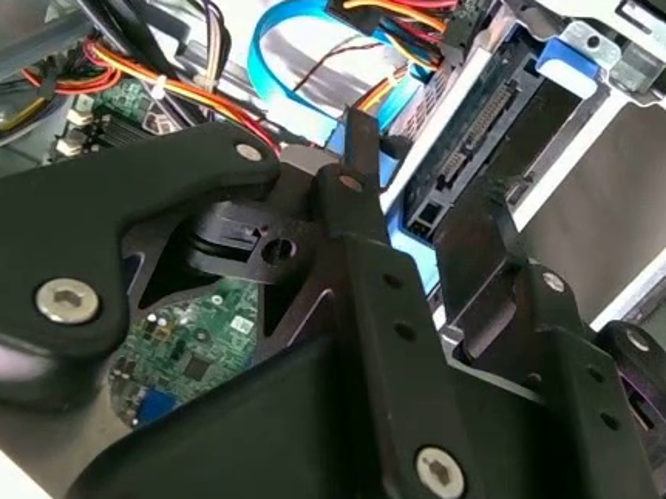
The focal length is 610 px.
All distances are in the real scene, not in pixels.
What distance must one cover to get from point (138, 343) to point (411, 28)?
310 millimetres

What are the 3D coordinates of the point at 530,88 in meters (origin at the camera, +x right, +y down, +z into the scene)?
(0.057, -0.046, 0.171)

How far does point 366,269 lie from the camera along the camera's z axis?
0.089 metres

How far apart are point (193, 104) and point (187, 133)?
0.171m

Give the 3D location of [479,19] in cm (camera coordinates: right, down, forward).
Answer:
(3.4, -5.3, 13.7)

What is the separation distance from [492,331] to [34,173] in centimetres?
8.8

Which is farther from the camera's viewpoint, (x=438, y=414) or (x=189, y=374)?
(x=189, y=374)

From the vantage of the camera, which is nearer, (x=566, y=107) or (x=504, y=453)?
(x=504, y=453)

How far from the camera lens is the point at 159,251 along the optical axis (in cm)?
9.9

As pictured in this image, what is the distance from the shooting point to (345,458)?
70 millimetres

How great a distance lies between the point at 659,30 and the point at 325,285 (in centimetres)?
11.2

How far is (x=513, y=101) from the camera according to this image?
17.4 centimetres

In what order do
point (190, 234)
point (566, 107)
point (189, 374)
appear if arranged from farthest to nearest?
point (189, 374), point (566, 107), point (190, 234)

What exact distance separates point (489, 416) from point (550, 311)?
0.108 feet

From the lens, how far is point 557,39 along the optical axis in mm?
162

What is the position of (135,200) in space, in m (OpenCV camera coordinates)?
(-0.028, -0.007, 0.087)

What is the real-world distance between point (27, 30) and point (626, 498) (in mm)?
266

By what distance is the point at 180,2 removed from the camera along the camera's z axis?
313 millimetres

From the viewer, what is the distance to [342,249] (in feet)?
0.307

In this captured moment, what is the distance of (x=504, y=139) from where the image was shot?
18.1cm

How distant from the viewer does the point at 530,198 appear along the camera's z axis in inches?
7.47

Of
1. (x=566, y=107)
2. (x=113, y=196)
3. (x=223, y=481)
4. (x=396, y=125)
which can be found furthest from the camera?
(x=396, y=125)

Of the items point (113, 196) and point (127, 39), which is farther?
point (127, 39)
